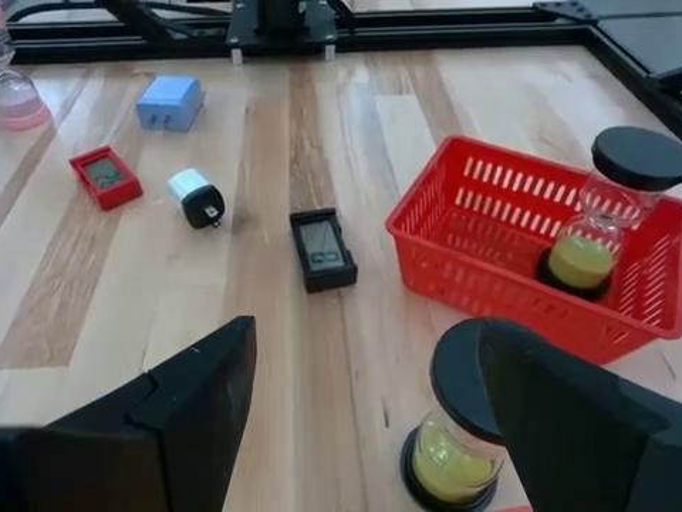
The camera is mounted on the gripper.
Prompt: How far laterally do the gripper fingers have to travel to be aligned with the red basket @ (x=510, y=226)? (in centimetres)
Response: right 12.6

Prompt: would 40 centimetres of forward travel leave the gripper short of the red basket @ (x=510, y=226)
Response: nope

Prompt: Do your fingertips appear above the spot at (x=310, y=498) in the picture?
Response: yep

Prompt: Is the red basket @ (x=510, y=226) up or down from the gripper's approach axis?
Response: down

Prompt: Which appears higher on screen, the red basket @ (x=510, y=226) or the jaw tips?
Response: the red basket @ (x=510, y=226)

